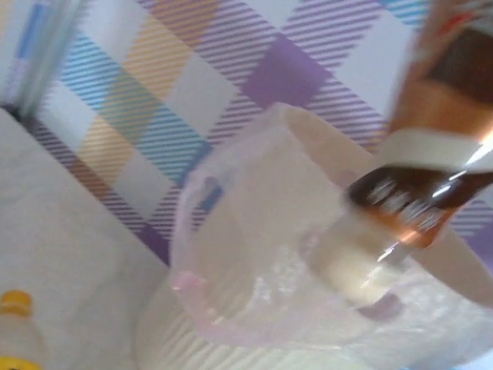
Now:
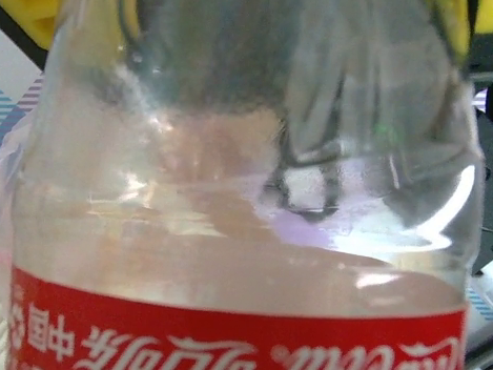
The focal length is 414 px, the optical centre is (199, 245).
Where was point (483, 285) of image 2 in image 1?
out of view
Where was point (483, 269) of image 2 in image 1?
out of view
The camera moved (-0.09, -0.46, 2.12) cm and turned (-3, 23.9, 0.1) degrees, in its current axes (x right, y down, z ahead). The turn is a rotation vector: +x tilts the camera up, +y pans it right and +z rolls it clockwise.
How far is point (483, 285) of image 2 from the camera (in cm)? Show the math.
Match in image 1: out of view, so can't triangulate
Estimated depth ≈ 21.7 cm
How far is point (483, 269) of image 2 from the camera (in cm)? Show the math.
Match in image 1: out of view, so can't triangulate
Estimated depth ≈ 20.7 cm
